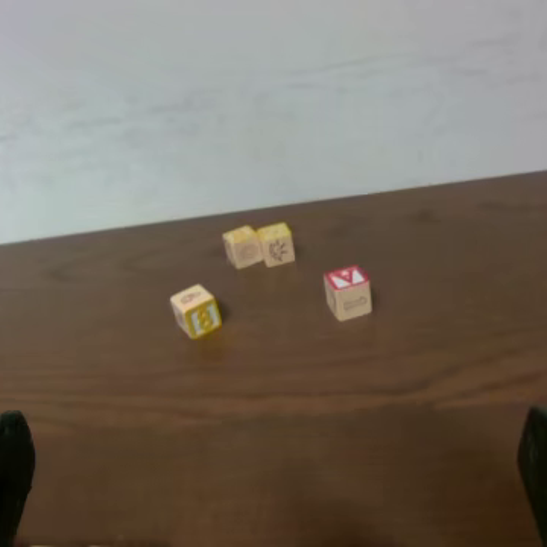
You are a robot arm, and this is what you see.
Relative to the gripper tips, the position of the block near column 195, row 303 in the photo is higher.
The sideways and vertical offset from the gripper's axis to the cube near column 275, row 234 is 0.7 cm right and 9.3 cm down.
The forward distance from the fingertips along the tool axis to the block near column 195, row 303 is 28.3 cm.
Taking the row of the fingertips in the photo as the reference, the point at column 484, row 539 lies below it.
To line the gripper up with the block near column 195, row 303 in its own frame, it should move 6.0 cm left and 11.9 cm down.
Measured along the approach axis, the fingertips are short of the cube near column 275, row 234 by 37.2 cm.
